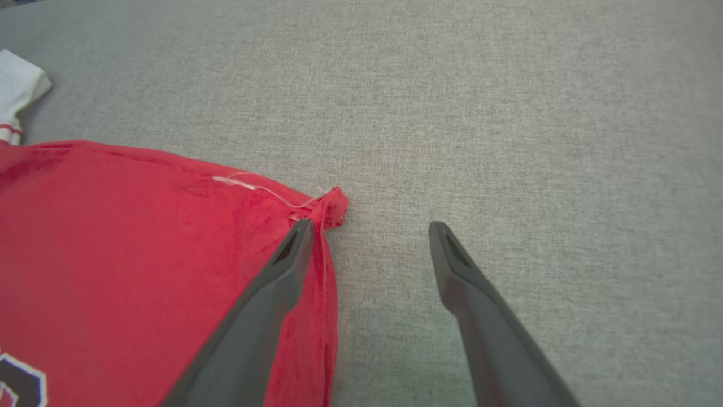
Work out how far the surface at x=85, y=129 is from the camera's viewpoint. Roughly 0.182 m from the viewpoint.
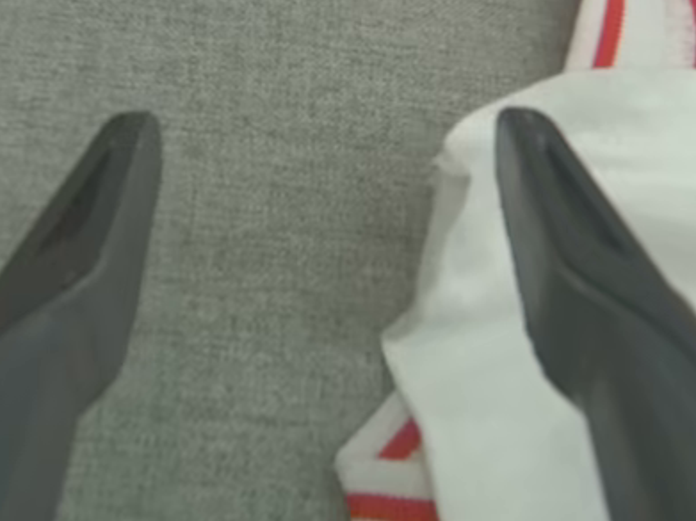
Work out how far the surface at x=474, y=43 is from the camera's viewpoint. Roughly 0.158 m from the viewpoint.
